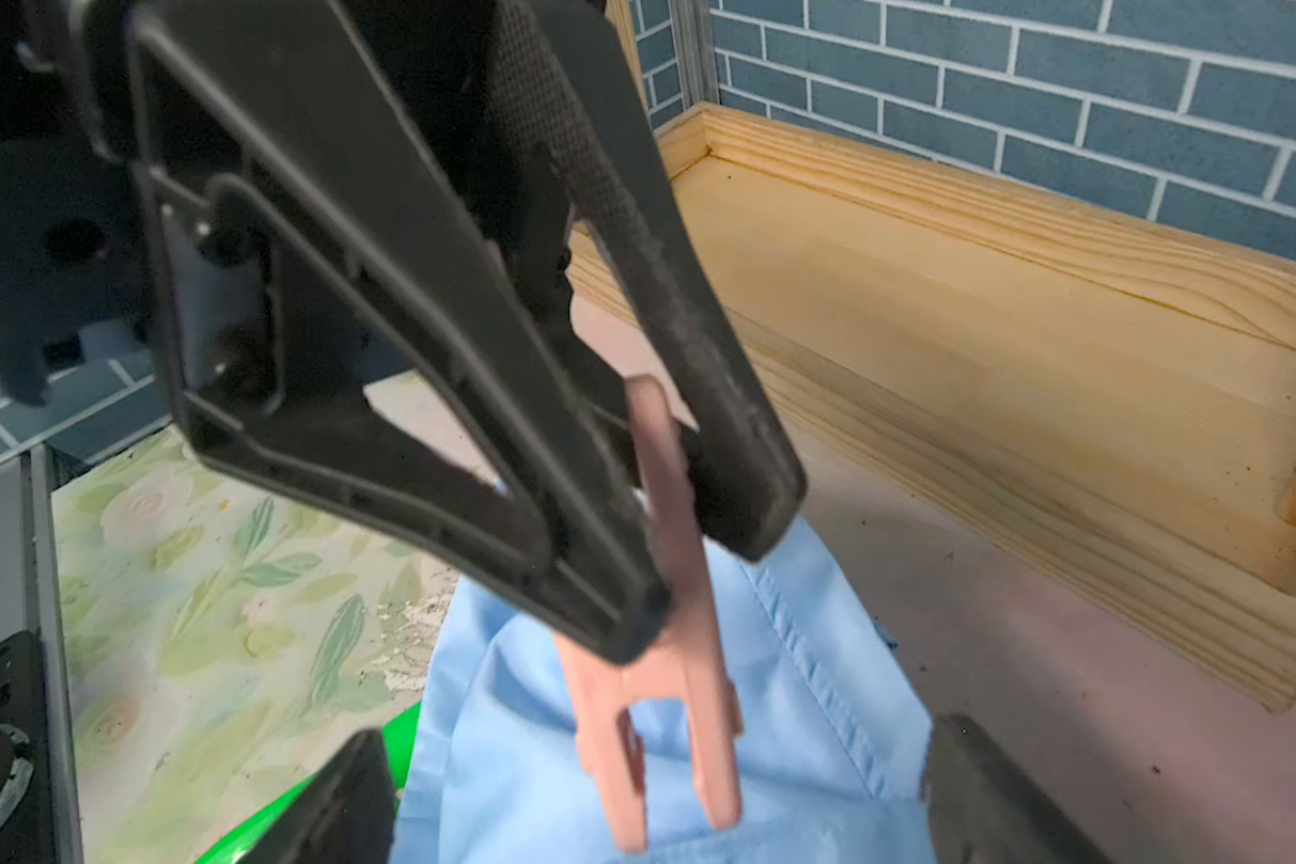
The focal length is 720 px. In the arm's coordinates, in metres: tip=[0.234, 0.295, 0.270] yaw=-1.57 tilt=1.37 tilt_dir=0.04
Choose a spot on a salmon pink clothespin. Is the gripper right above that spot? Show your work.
Salmon pink clothespin: pixel (676, 676)
Going straight down, the gripper lands at: (647, 753)
Offset right in the image ≈ 0.006 m
Offset up in the image ≈ 0.005 m
Image right, in the arm's axes = (cos(yaw), sin(yaw)) = (cos(-1.57), sin(-1.57)) = (0.001, -1.000)
Image up, in the arm's axes = (-sin(yaw), cos(yaw)) = (1.000, 0.001)
Move = offset right × image right + offset up × image up = 0.006 × (0.001, -1.000) + 0.005 × (1.000, 0.001) = (0.005, -0.006) m
Goal = tip + move = (0.234, 0.295) + (0.005, -0.006) = (0.239, 0.289) m
Length of the move = √(0.005² + (-0.006)²) = 0.008 m
Lined up (within 0.02 m)? 0.008 < 0.02, so yes
